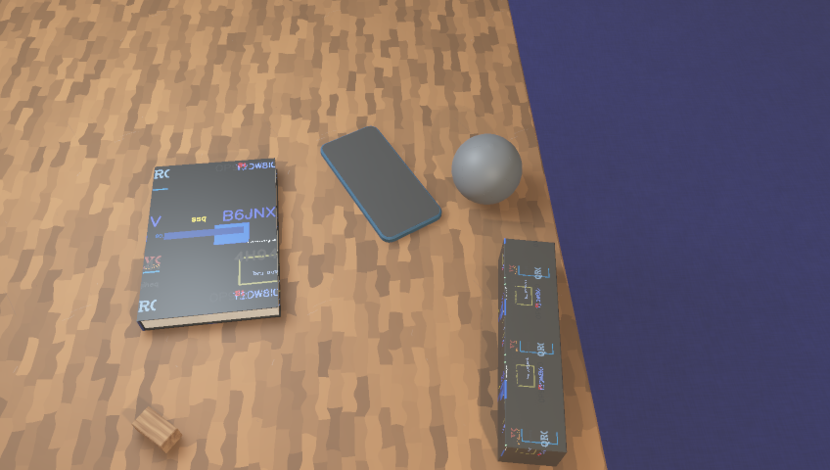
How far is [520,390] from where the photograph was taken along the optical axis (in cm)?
51.4

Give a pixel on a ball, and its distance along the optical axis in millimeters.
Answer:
[486, 168], 615 millimeters

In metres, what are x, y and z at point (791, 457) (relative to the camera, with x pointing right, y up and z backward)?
(0.728, -0.431, -1.263)

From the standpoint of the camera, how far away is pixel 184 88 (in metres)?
0.748

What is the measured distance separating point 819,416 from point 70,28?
147.3 cm

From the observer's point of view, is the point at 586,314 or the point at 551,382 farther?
the point at 586,314

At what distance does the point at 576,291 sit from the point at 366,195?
0.914 metres

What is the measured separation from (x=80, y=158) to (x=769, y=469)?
1.286 m

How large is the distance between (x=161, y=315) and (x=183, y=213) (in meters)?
0.109

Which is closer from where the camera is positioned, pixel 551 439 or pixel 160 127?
pixel 551 439

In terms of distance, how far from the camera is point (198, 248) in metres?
0.602

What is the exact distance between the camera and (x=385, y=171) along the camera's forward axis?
2.224 feet

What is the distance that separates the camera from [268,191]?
644mm

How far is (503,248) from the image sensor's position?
59.6 centimetres

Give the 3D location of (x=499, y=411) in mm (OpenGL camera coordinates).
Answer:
(69, -144, -532)

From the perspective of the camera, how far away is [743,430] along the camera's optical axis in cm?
129.0

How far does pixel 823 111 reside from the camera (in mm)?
1831

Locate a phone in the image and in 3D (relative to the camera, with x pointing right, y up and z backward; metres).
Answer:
(381, 183), at (-0.035, 0.053, -0.668)

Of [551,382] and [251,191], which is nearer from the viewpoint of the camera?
[551,382]
